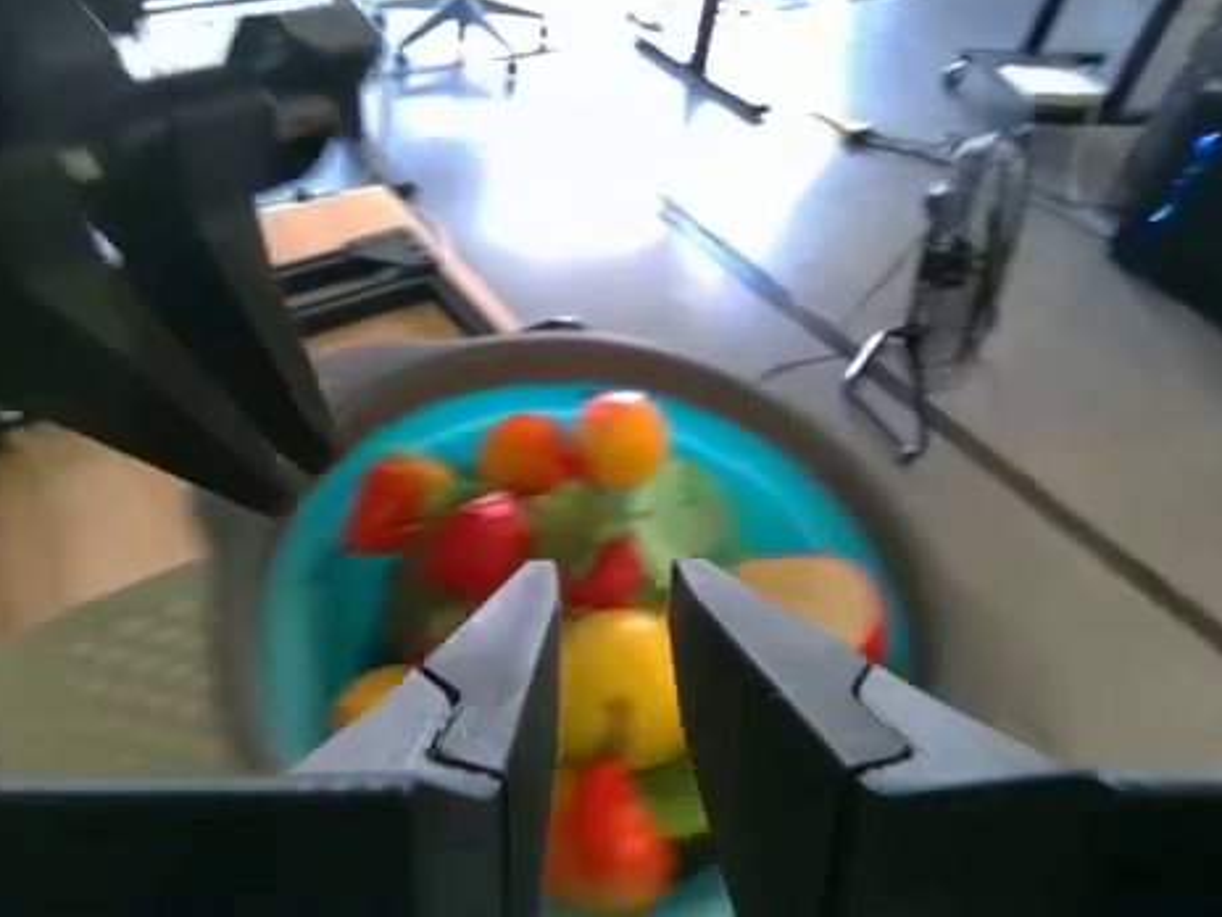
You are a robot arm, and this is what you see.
A grasp on the fruit at (620, 420) requires a jaw opening of about 0.03 meters.
In camera coordinates, the fruit at (620, 420) has a depth of 0.26 meters.
